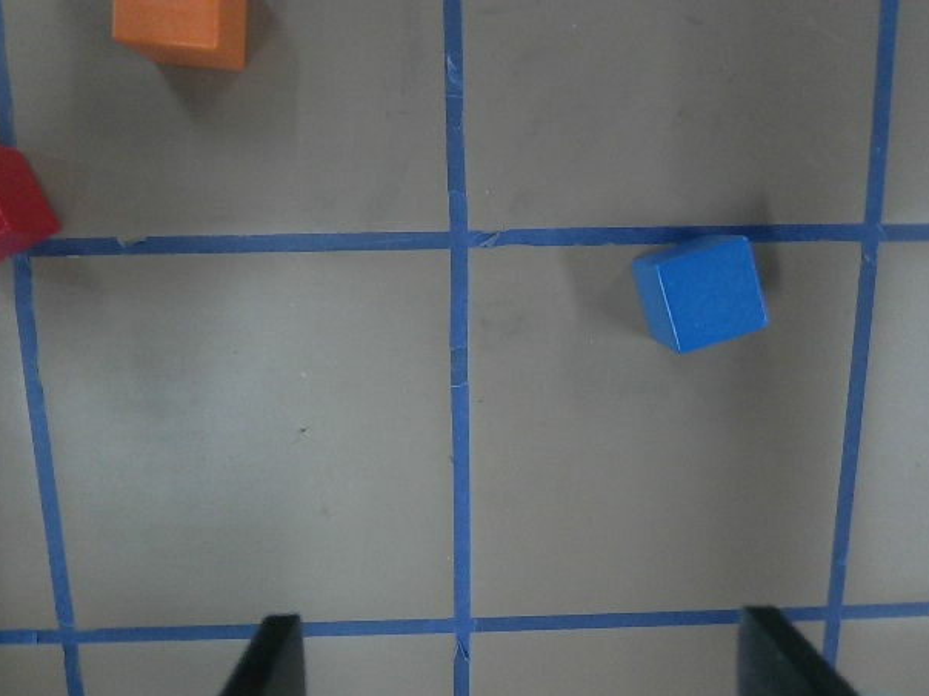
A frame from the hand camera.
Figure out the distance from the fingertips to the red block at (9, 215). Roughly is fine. 332mm.
